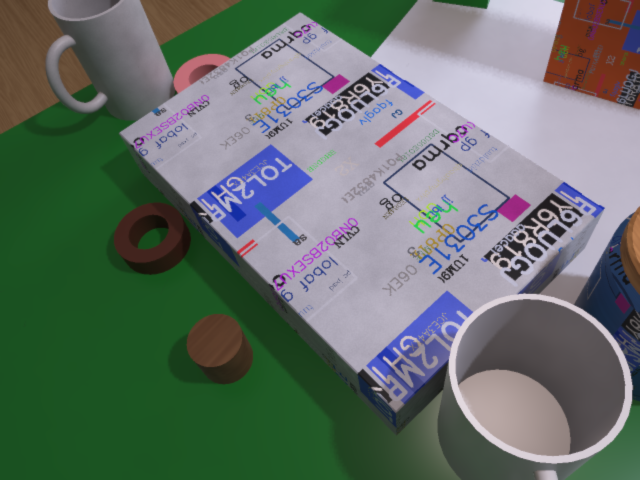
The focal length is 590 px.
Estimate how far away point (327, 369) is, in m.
0.403
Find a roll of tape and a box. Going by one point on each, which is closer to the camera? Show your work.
Roll of tape: pixel (143, 225), depth ≈ 47.5 cm
Box: pixel (358, 206), depth ≈ 40.7 cm
Depths: 40.7 < 47.5
Closer: box
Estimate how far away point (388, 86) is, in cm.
46.5
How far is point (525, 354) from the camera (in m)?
0.357
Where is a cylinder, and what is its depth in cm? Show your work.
Location: (220, 348)
Opposite edges: (202, 318), (237, 380)
Span in the image = √((237 - 202)² + (380 - 318)²) = 71 px
Actual span ≈ 4.8 cm
Distance = focal length · actual span / span in the image = 590 · 4.8 / 71 = 39.9 cm
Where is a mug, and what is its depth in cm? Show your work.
Location: (110, 57)
Opposite edges: (45, 60), (164, 60)
Span in the image = 164 - 45 = 119 px
Actual span ≈ 10.2 cm
Distance = focal length · actual span / span in the image = 590 · 10.2 / 119 = 50.6 cm
